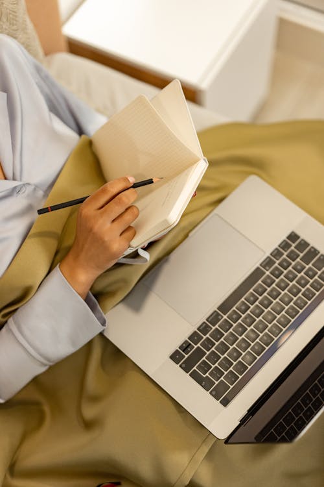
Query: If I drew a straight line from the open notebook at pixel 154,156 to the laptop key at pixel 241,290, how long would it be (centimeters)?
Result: 24.2 centimeters
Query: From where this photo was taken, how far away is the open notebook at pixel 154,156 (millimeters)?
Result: 1179 millimeters
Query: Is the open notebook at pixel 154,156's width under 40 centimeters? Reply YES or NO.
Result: YES
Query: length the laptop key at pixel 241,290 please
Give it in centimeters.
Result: 8.7 centimeters
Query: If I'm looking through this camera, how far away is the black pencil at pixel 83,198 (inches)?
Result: 46.7 inches
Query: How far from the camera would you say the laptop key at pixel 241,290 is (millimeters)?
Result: 1270 millimeters
